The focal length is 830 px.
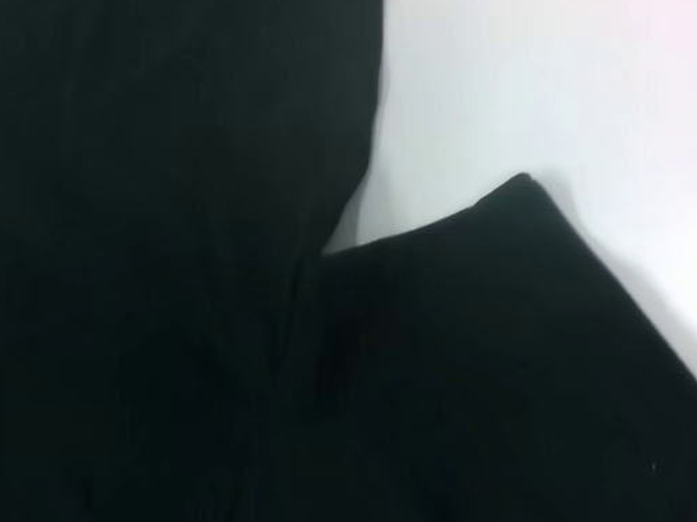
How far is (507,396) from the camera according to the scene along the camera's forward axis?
0.836ft

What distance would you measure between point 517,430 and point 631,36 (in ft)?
0.439

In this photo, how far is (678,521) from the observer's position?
0.224 m

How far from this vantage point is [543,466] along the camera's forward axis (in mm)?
243

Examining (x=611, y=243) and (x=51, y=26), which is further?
(x=51, y=26)

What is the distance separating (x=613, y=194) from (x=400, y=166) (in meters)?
0.073

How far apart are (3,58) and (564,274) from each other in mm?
286

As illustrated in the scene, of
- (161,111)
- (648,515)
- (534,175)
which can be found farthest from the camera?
(161,111)

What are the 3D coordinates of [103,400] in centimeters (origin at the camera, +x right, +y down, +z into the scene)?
(-8.7, 5.0, 29.8)

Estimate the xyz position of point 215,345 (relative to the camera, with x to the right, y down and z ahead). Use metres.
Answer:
(-0.047, 0.030, 0.293)

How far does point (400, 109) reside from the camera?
299mm

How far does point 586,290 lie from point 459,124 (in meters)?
0.073

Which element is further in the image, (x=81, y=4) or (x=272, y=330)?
(x=81, y=4)

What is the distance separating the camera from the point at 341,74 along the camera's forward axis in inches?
12.45

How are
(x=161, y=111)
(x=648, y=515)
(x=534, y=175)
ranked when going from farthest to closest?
(x=161, y=111)
(x=534, y=175)
(x=648, y=515)

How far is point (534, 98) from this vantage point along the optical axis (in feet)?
0.917

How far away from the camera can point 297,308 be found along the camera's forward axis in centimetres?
28.2

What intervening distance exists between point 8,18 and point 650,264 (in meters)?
0.323

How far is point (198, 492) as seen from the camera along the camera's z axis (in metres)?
0.280

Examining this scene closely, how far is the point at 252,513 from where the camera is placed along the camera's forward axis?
0.889 feet

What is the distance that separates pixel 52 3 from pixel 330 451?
10.27 inches

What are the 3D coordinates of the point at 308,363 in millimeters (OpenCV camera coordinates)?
(-13, 34, 277)

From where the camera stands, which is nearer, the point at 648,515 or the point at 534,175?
the point at 648,515
